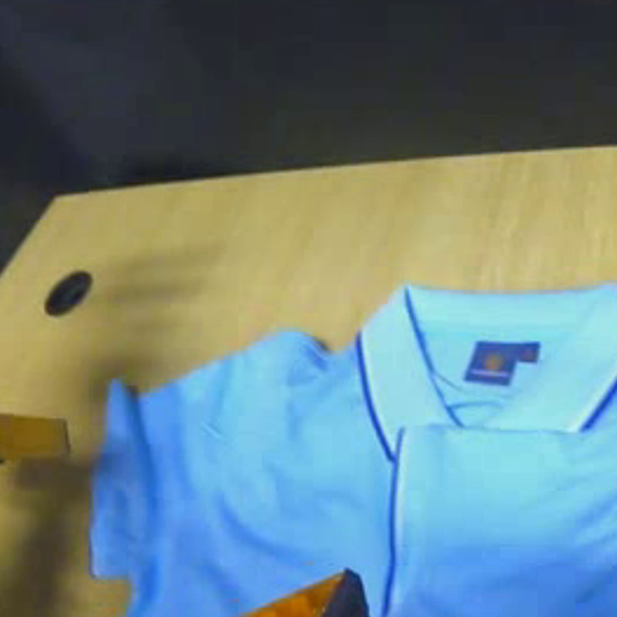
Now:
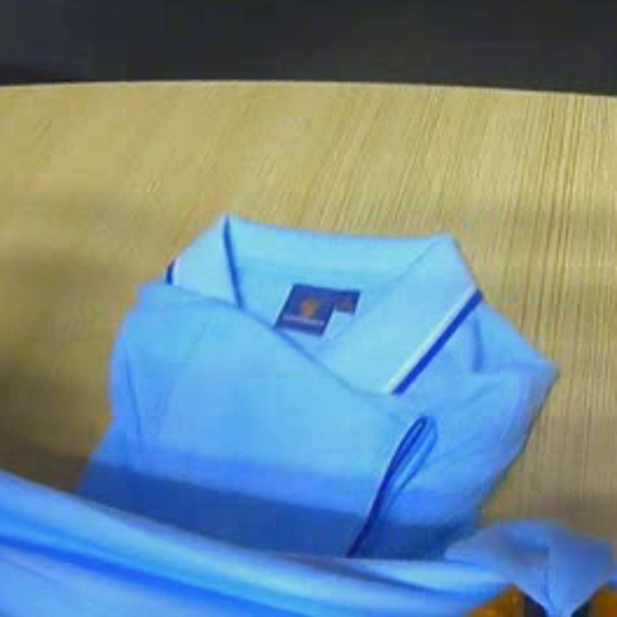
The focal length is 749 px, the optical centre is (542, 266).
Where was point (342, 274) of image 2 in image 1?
[520, 328]
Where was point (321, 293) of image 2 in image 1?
[503, 347]
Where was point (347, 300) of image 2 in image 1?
[528, 351]
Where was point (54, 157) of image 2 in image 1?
[226, 245]
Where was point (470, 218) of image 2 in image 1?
out of view
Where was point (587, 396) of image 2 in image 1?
out of view
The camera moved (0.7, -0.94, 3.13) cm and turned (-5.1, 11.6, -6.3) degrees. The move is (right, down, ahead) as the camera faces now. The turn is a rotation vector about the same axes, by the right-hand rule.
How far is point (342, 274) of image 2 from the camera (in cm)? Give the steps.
Match in image 1: (520, 328)
Lens distortion: too large to triangulate
Depth by eye ≈ 40.2 cm
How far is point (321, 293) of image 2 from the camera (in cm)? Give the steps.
Match in image 1: (503, 347)
Lens distortion: too large to triangulate
Depth by eye ≈ 39.5 cm
